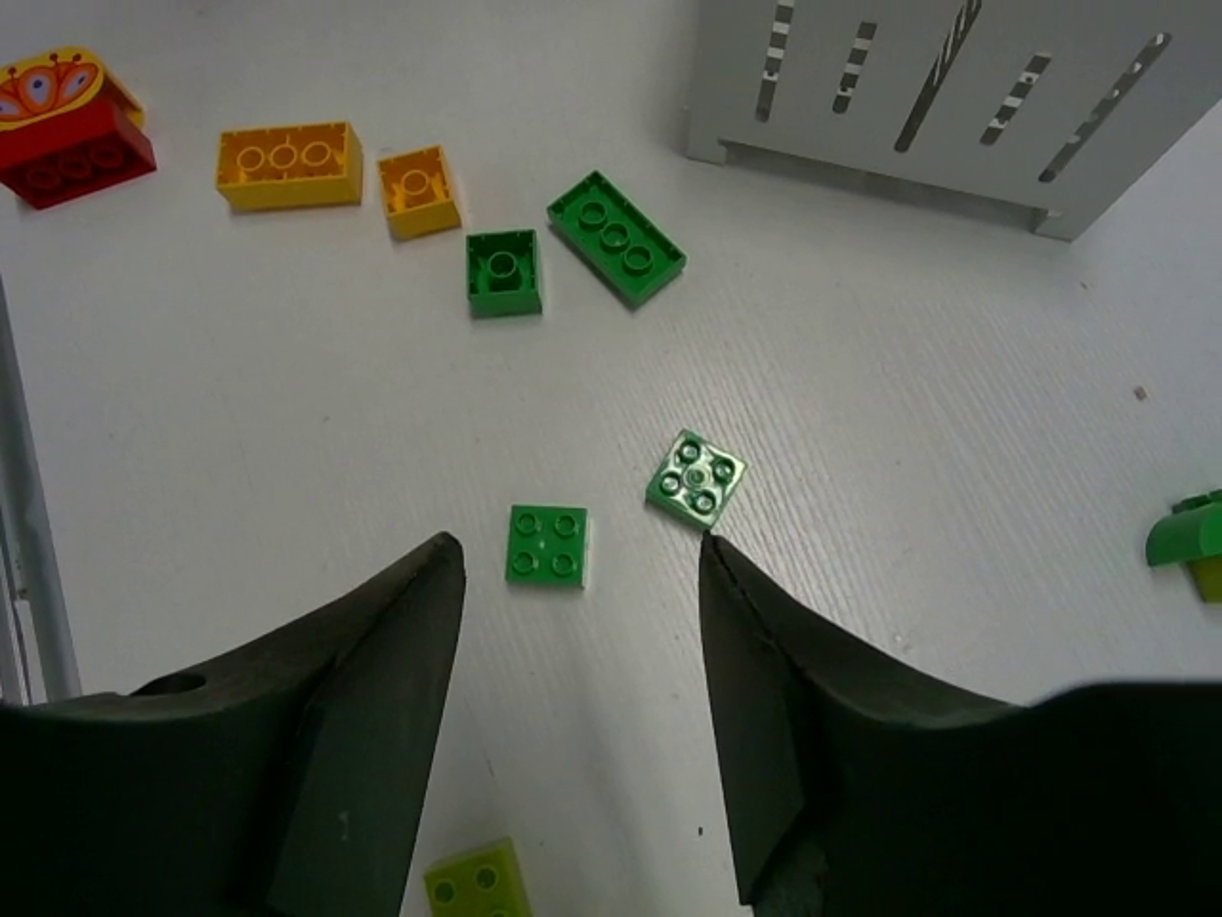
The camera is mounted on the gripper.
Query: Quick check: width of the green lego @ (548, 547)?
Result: approx. 3.1 centimeters
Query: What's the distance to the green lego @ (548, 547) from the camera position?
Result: approx. 30.7 centimeters
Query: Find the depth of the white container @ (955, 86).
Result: approx. 28.5 centimeters
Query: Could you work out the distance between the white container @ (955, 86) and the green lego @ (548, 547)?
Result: approx. 24.0 centimeters
